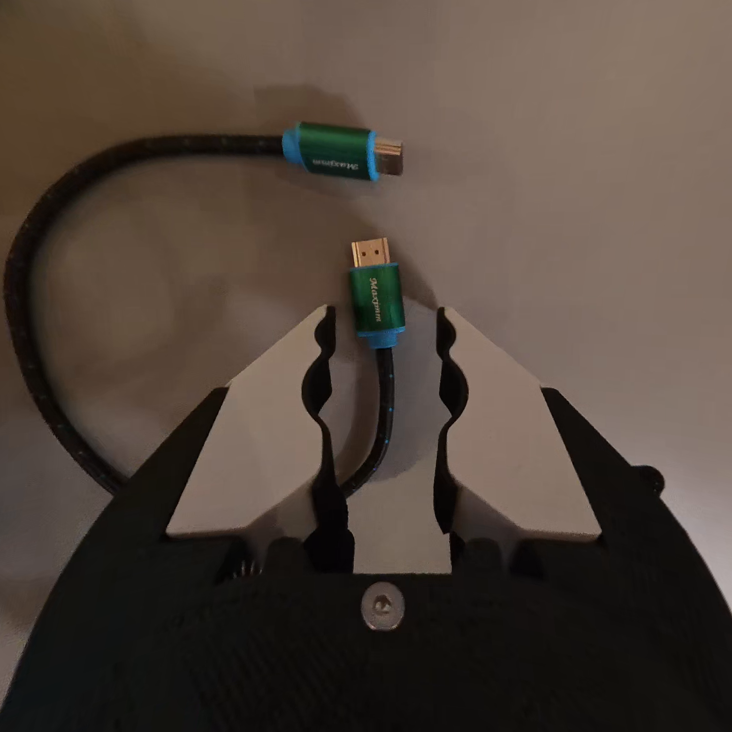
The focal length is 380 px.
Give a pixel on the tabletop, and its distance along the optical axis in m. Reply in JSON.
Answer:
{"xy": [619, 137], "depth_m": 0.133}

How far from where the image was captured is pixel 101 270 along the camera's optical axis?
0.156m

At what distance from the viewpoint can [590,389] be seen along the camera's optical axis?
0.161m

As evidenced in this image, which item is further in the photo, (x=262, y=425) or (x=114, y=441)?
(x=114, y=441)

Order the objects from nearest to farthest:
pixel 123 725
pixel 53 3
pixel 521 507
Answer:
1. pixel 123 725
2. pixel 521 507
3. pixel 53 3

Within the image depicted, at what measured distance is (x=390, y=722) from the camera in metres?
0.043

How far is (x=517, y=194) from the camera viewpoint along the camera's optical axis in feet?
0.462

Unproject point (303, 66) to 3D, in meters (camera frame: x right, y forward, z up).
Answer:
(-0.022, 0.132, 0.110)

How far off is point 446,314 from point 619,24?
0.405 ft

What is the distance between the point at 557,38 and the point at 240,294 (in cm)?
15.3

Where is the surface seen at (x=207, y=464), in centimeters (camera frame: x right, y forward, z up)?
(-3.1, 7.8, -1.9)

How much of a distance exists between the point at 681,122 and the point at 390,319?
0.133 meters

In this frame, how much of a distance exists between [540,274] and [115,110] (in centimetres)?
17.4

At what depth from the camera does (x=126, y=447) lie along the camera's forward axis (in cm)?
17.8

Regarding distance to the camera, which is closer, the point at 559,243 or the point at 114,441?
the point at 559,243

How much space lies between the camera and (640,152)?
0.441 feet

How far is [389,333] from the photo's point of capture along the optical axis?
0.488 feet

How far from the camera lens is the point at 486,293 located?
0.499 ft
